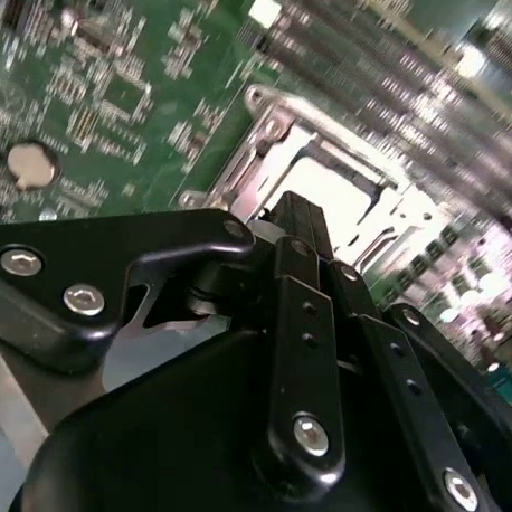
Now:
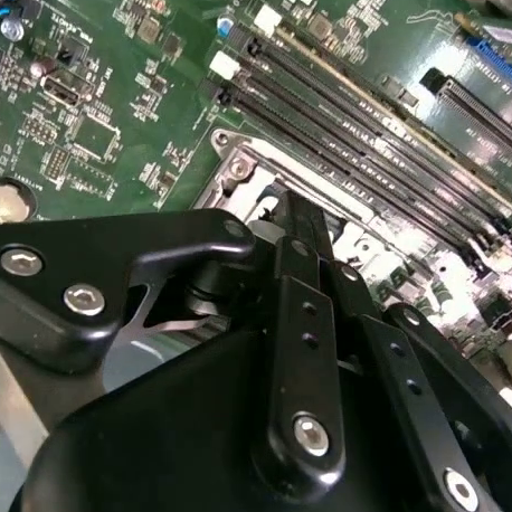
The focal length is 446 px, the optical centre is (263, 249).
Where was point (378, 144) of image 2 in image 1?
[419, 104]
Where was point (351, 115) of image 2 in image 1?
[392, 71]
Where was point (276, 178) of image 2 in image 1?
[311, 139]
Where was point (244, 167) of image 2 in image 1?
[279, 126]
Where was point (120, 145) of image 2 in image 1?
[149, 104]
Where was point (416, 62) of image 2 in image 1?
[463, 12]
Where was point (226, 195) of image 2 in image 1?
[259, 156]
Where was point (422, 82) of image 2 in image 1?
[468, 34]
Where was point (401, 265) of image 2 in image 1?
[438, 237]
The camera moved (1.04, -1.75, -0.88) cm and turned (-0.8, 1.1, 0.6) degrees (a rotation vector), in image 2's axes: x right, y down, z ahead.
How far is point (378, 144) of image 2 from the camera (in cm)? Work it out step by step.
In image 1: (419, 104)
Lens distortion: small
Corrected for the turn = (419, 104) rotated by (0.8, -1.1, -0.6) degrees = (409, 96)
Parallax in y = 96 − 144 = -48 px
Pixels from centre = 96 − 249 = -153 px
Depth = (focal length × move down − pixels from centre × move ahead) ÷ parallax = (446 × (-1.75) − (-153) × (-0.88)) ÷ (-48) = (-780.5 − 134.64) ÷ (-48) = -915.14 ÷ (-48) = 19.1 cm
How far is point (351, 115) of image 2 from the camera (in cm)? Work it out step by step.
In image 1: (392, 71)
Lens distortion: small
Corrected for the turn = (392, 71) rotated by (0.8, -1.1, -0.6) degrees = (382, 63)
Parallax in y = 63 − 115 = -52 px
Pixels from centre = 63 − 249 = -186 px
Depth = (focal length × move down − pixels from centre × move ahead) ÷ parallax = (446 × (-1.75) − (-186) × (-0.88)) ÷ (-52) = (-780.5 − 163.68) ÷ (-52) = -944.18 ÷ (-52) = 18.2 cm
